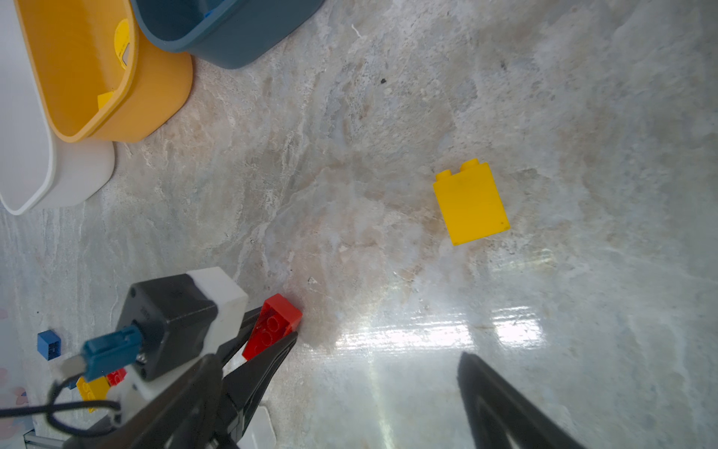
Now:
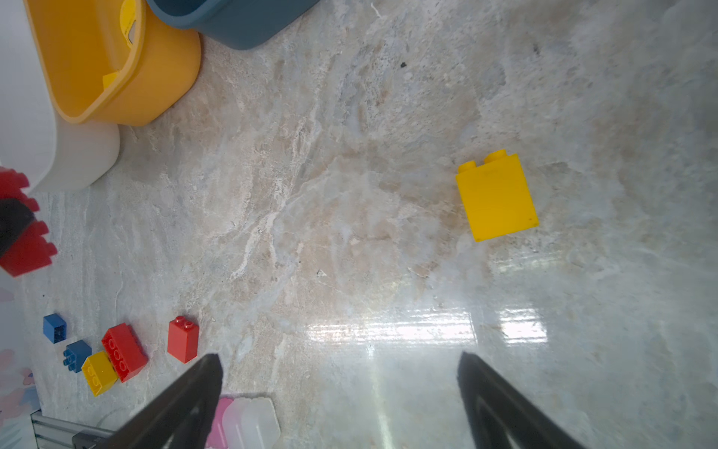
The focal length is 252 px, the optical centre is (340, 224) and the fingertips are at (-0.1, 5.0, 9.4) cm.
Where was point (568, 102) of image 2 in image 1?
[534, 113]
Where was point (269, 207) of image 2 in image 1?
[261, 217]
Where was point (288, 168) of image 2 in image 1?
[278, 180]
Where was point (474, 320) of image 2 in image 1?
[458, 321]
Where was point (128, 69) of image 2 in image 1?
[123, 88]
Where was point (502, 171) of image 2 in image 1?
[475, 178]
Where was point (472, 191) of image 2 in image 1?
[448, 197]
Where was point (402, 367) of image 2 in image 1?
[392, 370]
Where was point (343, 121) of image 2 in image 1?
[328, 134]
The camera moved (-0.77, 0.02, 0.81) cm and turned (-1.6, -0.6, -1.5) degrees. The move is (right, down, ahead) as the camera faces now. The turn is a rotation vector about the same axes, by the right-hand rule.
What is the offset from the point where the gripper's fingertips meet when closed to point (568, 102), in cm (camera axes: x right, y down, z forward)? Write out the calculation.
Match in image 1: (534, 113)
Lens distortion: small
Without the rotation = (534, 113) rotated by (1.6, 0.6, 1.5) degrees = (544, 109)
Disparity in x = 544 - 568 = -24 px
Pixels from centre = 544 - 340 = 204 px
Depth = (focal length * move right - pixels from centre * move ahead) / disparity = (252 * (-0.77) - 204 * 0.81) / (-24) = (-194.04 - 165.24) / (-24) = -359.28 / (-24) = 15.0 cm
Right of the camera: about 13.6 cm
Down from the camera: about -6.8 cm
Offset = (right, down, depth) - fingertips = (13.6, -6.8, 15.0) - (-0.1, 5.0, 9.4) = (13.7, -11.8, 5.6) cm
Would the fingertips close on that exact spot? no
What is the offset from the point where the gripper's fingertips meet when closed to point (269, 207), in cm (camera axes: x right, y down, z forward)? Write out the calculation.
Match in image 1: (261, 217)
Lens distortion: small
Without the rotation = (261, 217) rotated by (1.6, 0.6, 1.5) degrees = (264, 208)
Disparity in x = 264 - 269 = -5 px, too small to triangulate
Estimated depth: about 23.9 cm
Right of the camera = (x - centre x) * depth / focal length = (269 - 340) * 23.9 / 252 = -6.7 cm
Down from the camera = (y - centre y) * depth / focal length = (207 - 224) * 23.9 / 252 = -1.6 cm
Offset = (right, down, depth) - fingertips = (-6.7, -1.6, 23.9) - (-0.1, 5.0, 9.4) = (-6.6, -6.6, 14.5) cm
Would the fingertips close on that exact spot? no
